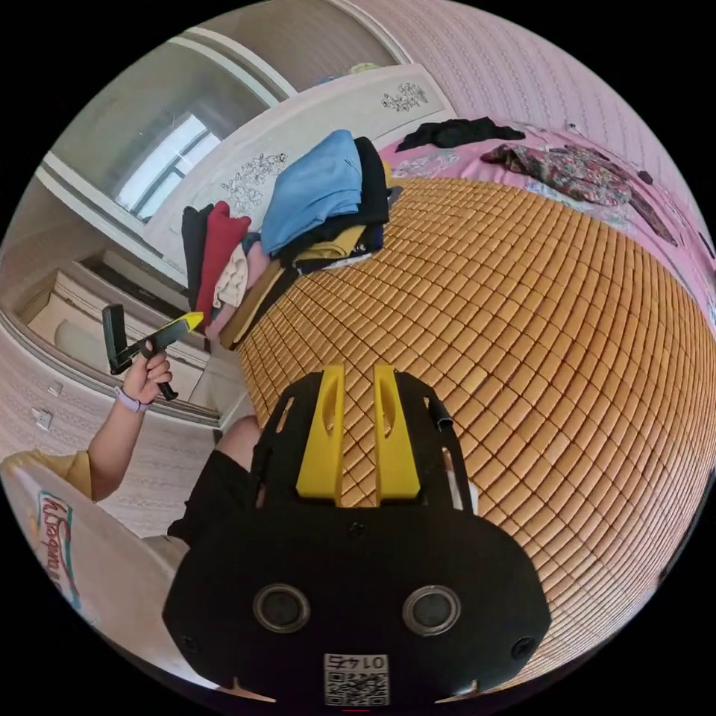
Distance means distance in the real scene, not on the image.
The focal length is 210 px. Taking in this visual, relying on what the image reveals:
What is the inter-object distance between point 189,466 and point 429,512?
1504 mm

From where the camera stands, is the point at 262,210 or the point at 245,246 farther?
the point at 262,210

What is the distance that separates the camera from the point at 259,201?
652 mm

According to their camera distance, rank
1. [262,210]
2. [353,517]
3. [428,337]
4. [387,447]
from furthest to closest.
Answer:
1. [262,210]
2. [428,337]
3. [387,447]
4. [353,517]

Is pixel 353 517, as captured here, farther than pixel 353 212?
No

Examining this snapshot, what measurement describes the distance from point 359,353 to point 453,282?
195mm

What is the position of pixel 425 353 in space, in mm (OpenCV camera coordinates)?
(94, -17, 288)

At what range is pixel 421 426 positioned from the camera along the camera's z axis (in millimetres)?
78

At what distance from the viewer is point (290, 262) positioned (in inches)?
18.40

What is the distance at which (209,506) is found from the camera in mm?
274

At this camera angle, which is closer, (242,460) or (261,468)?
(261,468)

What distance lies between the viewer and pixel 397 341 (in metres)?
0.316

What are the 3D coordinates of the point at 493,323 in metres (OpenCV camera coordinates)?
(0.187, -0.058, 0.253)

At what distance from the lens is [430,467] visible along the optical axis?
0.208 ft

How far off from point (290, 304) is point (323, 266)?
0.425 ft

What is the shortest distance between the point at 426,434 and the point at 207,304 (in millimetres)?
641

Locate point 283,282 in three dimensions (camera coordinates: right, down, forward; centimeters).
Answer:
(-20.9, -22.9, 53.5)

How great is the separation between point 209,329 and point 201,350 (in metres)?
2.040

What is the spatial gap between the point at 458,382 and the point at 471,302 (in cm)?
12.7

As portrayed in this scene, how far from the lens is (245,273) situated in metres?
0.465

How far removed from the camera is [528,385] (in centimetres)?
20.4

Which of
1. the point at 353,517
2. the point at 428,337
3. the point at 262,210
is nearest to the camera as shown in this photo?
the point at 353,517

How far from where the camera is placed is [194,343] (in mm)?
2005
